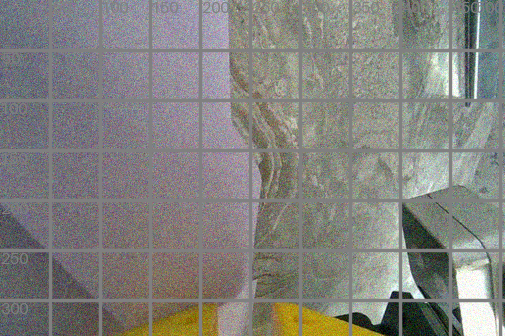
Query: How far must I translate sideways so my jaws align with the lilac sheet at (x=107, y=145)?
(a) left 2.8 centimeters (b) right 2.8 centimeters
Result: a
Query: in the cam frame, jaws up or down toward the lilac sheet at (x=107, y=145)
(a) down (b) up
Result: b
